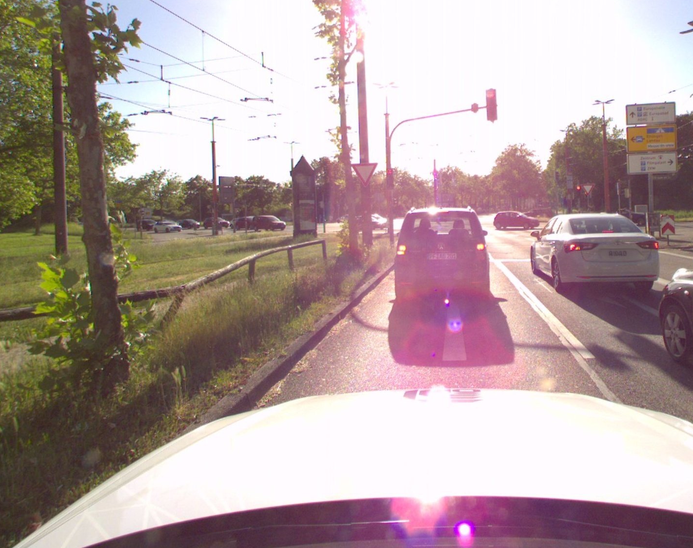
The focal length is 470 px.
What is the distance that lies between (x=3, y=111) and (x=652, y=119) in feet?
103

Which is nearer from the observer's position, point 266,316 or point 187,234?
point 266,316

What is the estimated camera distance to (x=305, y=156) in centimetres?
3131

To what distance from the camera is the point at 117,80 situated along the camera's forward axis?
163 inches

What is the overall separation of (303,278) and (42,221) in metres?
62.2

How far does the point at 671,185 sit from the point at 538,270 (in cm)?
6216

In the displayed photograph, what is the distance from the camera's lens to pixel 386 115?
3893cm

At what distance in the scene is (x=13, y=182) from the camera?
3202 cm

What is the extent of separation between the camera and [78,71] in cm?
390

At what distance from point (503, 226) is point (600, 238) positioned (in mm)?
33063

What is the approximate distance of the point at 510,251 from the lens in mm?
17206

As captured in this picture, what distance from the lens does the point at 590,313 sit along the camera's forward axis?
664 centimetres

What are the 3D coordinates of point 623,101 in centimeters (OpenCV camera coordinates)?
(1289, -780, 1933)

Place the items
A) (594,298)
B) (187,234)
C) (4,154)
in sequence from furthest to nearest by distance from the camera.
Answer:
(187,234)
(4,154)
(594,298)

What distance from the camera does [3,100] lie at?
2600cm

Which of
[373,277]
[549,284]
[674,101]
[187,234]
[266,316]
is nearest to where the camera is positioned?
[266,316]

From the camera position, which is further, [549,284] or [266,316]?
[549,284]

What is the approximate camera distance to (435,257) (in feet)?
26.5

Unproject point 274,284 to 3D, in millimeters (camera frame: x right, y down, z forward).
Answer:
(-1208, 165, 8957)

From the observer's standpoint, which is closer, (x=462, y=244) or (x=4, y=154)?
(x=462, y=244)

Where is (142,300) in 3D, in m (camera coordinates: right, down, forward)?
(-1.65, 0.19, 4.43)

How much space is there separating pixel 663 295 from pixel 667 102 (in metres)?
19.7

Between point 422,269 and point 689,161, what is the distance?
67.2 m
